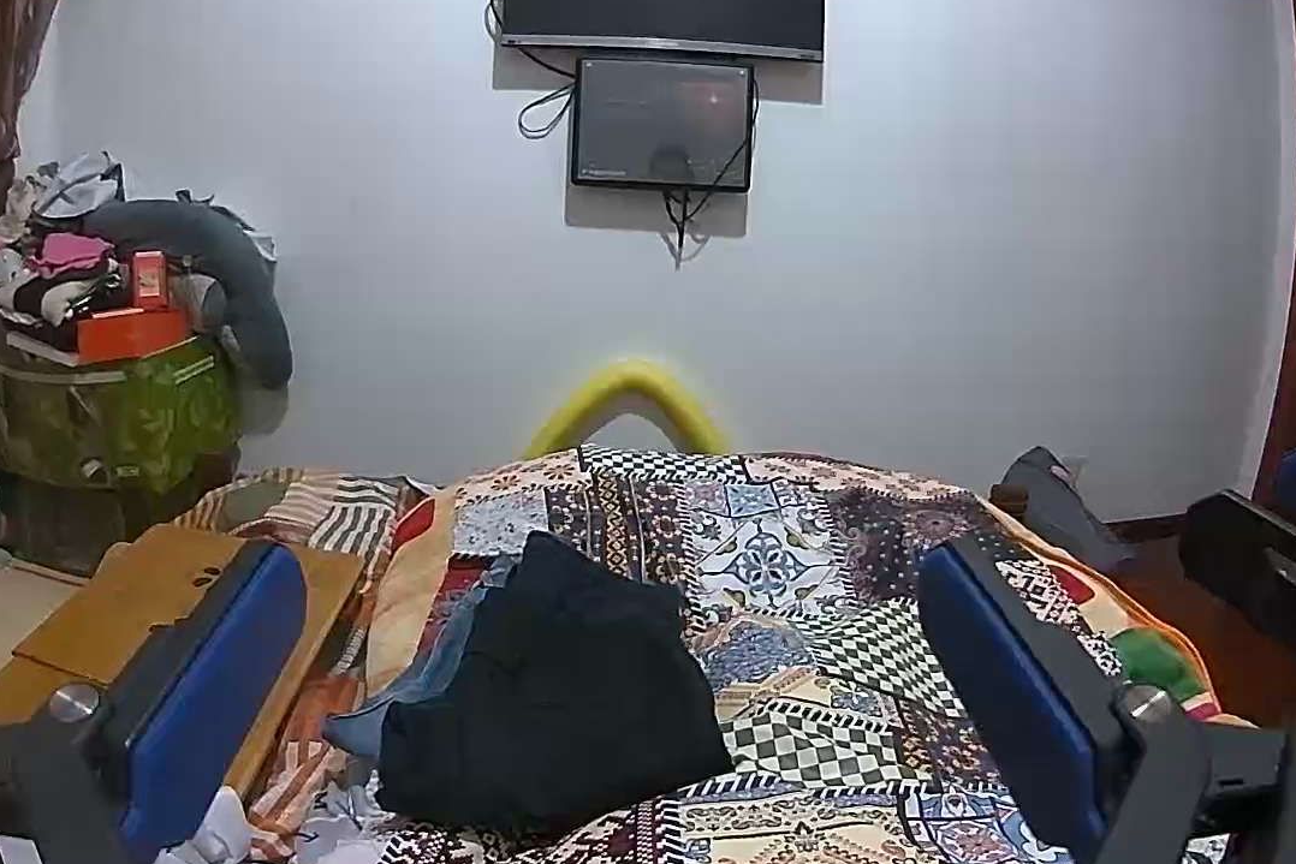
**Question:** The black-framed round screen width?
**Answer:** I don't see a black-framed round screen.

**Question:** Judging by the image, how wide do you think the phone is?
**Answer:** I don't see the phone anywhere in the frame.

